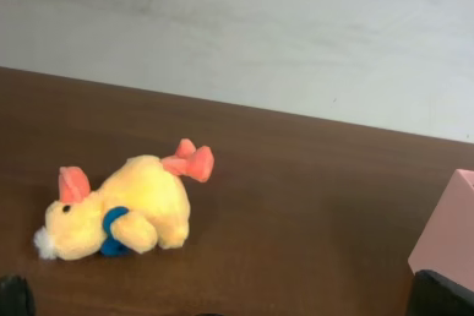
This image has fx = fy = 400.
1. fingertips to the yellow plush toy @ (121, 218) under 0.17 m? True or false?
false
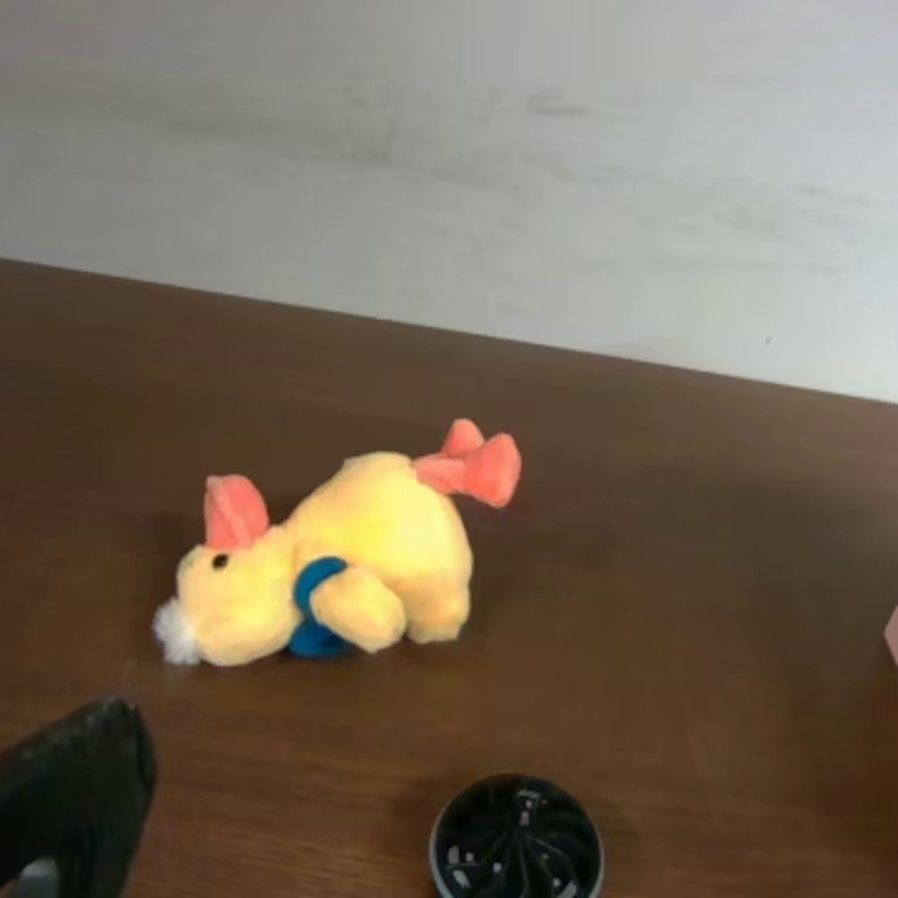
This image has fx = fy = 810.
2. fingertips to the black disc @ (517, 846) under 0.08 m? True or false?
false
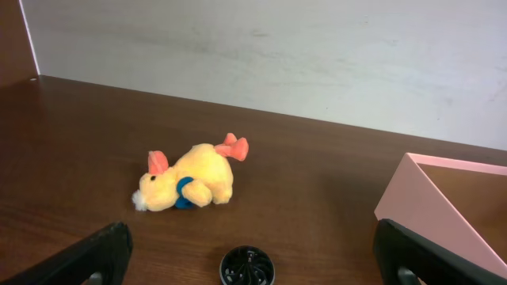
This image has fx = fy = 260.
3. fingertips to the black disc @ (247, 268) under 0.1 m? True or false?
false
